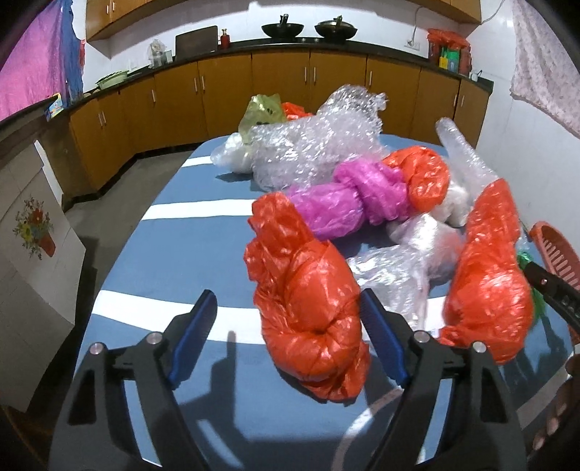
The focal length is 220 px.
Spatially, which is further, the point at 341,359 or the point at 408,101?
the point at 408,101

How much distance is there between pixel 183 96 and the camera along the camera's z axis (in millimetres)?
1219

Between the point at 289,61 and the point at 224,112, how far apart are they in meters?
0.569

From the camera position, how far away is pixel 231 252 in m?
0.184

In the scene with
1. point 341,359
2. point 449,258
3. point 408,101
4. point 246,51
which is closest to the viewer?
point 341,359

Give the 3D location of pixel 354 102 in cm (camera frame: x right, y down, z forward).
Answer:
(7.2, -15.0, 20.9)

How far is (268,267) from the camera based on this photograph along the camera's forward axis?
113mm

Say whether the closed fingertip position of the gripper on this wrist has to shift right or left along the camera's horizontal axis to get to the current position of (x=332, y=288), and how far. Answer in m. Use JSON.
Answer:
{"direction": "right", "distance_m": 0.019}

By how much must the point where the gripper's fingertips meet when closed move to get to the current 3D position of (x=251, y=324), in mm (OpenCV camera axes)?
(-24, 21, 3)

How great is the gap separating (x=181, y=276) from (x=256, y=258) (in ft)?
0.284

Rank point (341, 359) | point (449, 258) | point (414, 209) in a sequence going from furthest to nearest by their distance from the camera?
point (414, 209) > point (449, 258) > point (341, 359)

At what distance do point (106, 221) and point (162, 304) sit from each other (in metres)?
1.389

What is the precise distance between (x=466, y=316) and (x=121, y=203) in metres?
1.635

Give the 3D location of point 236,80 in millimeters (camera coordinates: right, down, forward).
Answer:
(-351, -1035, 1181)

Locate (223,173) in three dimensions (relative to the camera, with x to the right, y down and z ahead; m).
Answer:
(-0.092, -0.088, 0.289)

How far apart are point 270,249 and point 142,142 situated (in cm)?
199.7

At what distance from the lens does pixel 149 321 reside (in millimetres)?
134

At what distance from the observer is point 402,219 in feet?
0.580

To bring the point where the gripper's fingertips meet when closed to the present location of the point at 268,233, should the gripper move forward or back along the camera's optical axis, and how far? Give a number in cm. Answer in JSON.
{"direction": "back", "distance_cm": 2.1}

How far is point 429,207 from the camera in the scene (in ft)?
0.520

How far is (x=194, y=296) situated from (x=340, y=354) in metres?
0.116

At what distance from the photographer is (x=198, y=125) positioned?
140.8 centimetres

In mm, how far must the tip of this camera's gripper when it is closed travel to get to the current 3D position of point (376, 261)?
61

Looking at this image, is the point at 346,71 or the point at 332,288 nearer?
the point at 332,288

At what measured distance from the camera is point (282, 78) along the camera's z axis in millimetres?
1179

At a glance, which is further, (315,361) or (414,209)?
(414,209)

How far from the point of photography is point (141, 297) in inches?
5.81
